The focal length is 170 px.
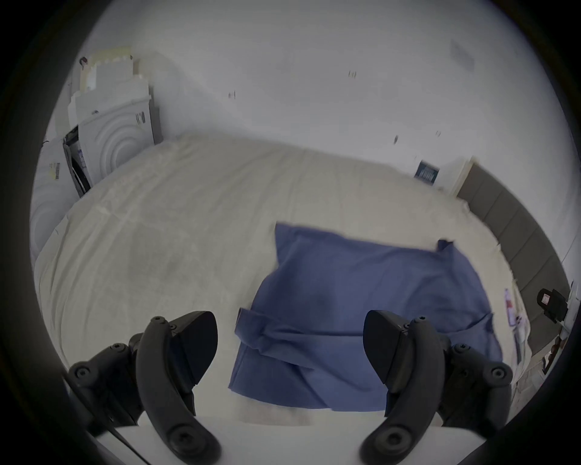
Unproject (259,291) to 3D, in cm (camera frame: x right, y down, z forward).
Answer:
(-4.8, 8.9, 25.0)

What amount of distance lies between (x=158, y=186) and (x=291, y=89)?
2.603ft

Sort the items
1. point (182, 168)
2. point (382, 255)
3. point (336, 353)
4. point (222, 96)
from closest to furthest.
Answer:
point (336, 353) → point (382, 255) → point (182, 168) → point (222, 96)

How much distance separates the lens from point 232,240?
1.041 feet

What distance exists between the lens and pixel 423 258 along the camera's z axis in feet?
1.15

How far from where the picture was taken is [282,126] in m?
0.85

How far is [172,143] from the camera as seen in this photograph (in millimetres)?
731

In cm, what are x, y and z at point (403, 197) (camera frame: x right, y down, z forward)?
(44.9, -14.1, 58.0)

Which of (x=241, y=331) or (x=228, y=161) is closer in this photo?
(x=241, y=331)

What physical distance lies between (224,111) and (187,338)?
113.1 centimetres

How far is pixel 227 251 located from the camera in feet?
0.98

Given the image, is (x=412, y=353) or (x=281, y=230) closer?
(x=412, y=353)

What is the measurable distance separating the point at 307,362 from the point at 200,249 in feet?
0.85

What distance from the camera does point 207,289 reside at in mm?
242

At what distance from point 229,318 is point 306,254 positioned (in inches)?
6.85

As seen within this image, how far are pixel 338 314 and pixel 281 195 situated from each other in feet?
1.05

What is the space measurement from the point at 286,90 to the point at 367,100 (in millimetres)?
435

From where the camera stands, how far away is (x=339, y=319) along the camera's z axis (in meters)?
0.24

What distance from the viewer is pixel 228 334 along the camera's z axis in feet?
0.66

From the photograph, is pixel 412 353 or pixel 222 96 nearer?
pixel 412 353

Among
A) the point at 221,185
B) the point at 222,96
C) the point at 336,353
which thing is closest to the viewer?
the point at 336,353

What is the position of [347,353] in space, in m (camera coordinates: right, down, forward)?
(0.082, 0.174, 0.201)

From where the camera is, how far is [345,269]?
30.6 cm
